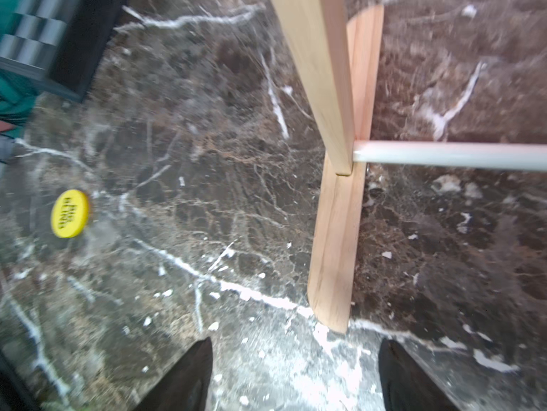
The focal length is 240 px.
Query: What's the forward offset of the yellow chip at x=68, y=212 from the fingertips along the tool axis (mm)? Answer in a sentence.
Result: To be level with the yellow chip at x=68, y=212, the gripper must still advance 170 millimetres.
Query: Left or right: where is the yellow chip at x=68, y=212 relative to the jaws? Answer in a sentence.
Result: Relative to my fingers, the yellow chip at x=68, y=212 is on my left.
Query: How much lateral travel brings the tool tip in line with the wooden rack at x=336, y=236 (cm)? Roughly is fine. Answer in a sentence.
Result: The side-to-side move that centers the gripper on the wooden rack at x=336, y=236 is 3 centimetres to the right.
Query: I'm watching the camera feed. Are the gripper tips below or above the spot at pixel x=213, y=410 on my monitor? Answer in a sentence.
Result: The gripper tips appear above the spot at pixel x=213, y=410 in the image.
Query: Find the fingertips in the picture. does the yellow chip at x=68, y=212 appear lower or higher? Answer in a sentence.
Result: The yellow chip at x=68, y=212 is higher in the picture.
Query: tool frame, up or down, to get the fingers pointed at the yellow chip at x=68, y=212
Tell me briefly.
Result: It's down in the gripper's frame.
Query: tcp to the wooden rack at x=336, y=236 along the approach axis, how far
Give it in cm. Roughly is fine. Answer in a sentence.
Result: The along-axis distance from the fingertips to the wooden rack at x=336, y=236 works out to 8 centimetres.
